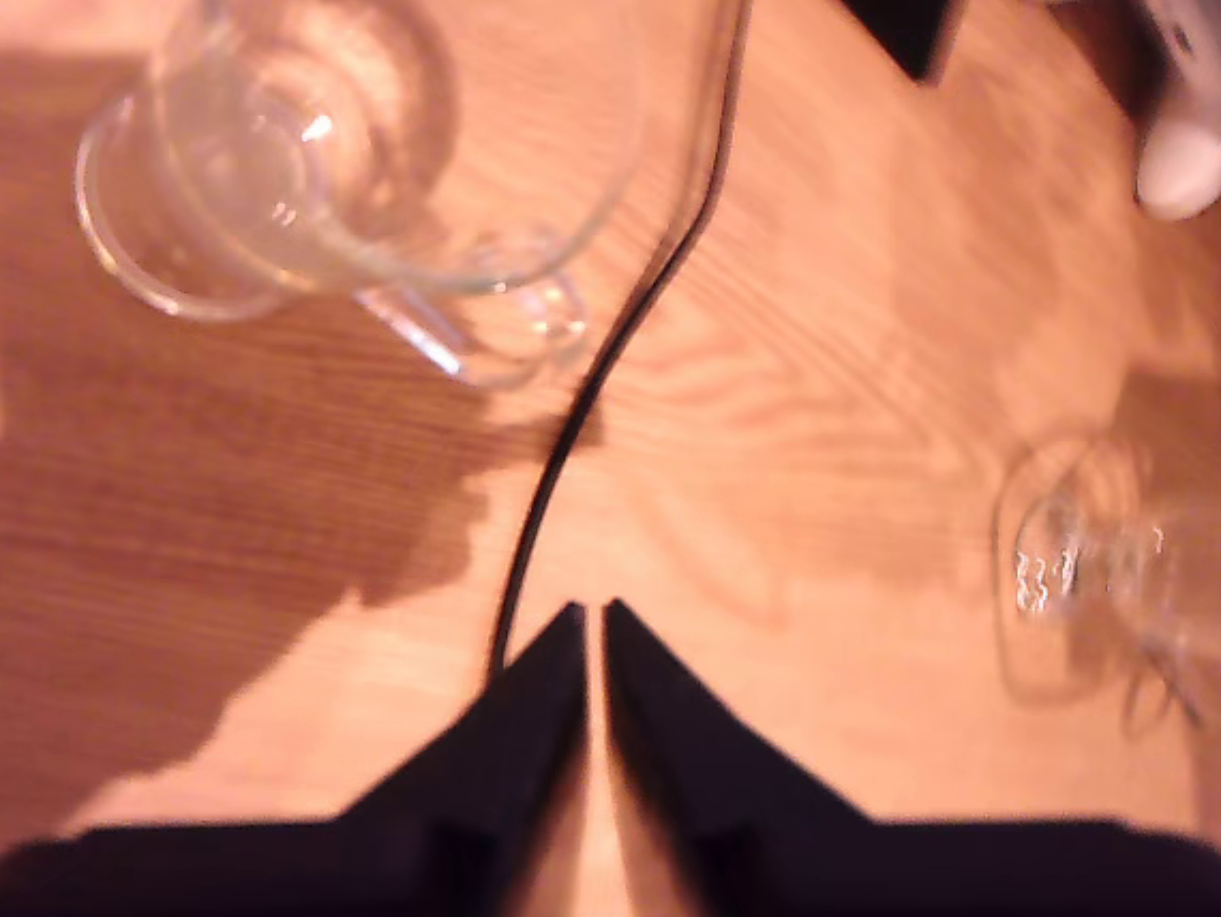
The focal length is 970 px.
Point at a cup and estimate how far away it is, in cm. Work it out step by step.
Position in the image: (382, 112)
Edge pixels: (154, 55), (629, 164)
Span in pixels = √((629 - 154)² + (164 - 55)²) = 487 px
Physical span ≈ 13.1 cm
Depth = focal length · physical span / span in pixels = 970 · 13.1 / 487 = 26.1 cm
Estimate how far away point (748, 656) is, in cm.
31.3
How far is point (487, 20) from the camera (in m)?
0.261
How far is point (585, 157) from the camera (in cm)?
27.9
